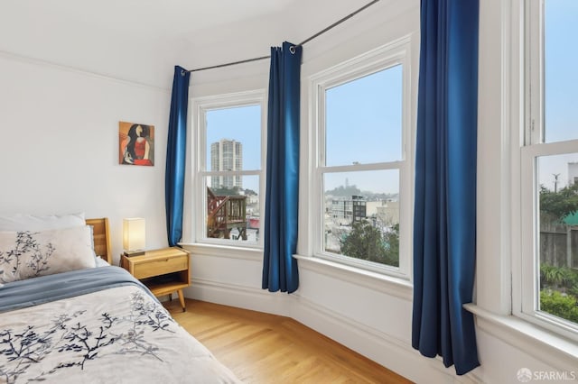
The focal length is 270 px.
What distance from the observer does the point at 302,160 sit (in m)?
2.44

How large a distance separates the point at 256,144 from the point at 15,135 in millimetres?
1971

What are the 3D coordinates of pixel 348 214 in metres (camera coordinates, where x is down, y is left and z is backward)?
(0.18, -0.48, -2.21)

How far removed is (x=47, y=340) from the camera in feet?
3.55

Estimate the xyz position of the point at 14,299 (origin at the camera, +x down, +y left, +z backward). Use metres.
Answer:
(0.56, 1.42, -1.42)

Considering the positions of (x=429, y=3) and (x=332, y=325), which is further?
(x=332, y=325)

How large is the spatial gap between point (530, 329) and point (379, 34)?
183cm

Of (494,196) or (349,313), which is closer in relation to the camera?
(494,196)

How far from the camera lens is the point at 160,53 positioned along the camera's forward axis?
2.92 metres

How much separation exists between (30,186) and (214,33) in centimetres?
217

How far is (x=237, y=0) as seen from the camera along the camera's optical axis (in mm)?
2361

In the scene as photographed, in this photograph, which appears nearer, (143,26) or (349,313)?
(349,313)

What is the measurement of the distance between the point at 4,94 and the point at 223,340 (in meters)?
2.61

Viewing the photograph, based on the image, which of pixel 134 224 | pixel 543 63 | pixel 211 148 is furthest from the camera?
pixel 211 148

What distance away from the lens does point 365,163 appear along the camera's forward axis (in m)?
2.07

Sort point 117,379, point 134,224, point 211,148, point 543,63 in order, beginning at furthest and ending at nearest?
point 211,148, point 134,224, point 543,63, point 117,379

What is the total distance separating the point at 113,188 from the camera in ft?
8.85

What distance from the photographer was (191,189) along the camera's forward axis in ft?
9.91

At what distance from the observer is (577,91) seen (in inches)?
44.2

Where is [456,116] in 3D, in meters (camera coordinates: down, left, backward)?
(-0.38, -0.84, -1.38)

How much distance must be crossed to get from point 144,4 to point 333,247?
105 inches

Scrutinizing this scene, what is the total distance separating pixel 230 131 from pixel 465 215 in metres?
2.32

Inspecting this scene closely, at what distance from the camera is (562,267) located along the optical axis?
1.17 m
